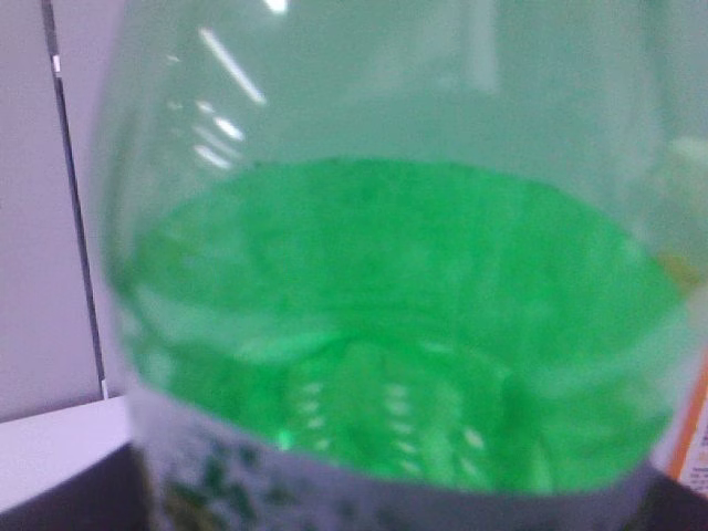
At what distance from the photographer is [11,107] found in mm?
246

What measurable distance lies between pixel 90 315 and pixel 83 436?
0.066 metres

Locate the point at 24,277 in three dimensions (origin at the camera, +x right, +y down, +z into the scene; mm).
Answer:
(-167, 13, 275)

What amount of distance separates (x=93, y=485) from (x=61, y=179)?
0.776 ft

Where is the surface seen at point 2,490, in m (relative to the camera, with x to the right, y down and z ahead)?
(-0.150, 0.102, 0.231)

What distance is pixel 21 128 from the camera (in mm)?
251

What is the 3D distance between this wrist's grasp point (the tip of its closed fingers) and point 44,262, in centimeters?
22.6

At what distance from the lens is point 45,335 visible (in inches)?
11.40

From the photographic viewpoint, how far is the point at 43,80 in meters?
0.250

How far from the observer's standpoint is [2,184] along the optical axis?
0.255 m

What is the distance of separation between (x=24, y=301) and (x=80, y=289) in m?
0.026

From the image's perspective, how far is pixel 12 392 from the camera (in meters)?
0.290

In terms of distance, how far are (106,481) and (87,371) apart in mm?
266

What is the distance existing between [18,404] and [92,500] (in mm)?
276

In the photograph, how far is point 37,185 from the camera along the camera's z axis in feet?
0.862

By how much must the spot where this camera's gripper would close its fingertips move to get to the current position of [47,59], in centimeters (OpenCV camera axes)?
(-14.4, -12.0, 12.9)

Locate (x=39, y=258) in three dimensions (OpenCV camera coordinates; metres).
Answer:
(-0.160, 0.004, 0.276)

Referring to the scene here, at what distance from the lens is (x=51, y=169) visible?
26.4 centimetres

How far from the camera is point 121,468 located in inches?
2.94
